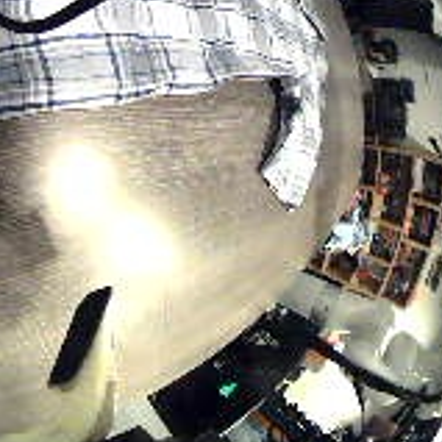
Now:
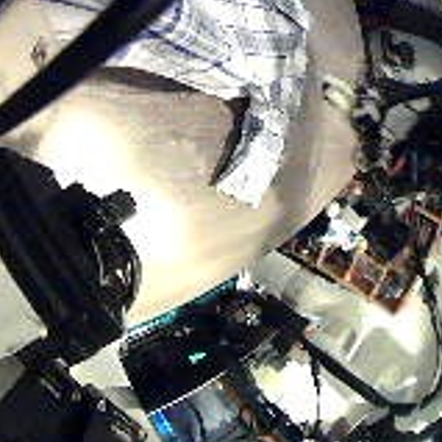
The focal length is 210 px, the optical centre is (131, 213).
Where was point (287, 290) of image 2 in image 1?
[316, 309]
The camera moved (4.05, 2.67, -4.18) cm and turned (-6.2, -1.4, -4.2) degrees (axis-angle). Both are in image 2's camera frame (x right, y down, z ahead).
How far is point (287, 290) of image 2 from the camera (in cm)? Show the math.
Match in image 1: (316, 309)
Lens distortion: too large to triangulate
Estimated depth ≈ 37.5 cm
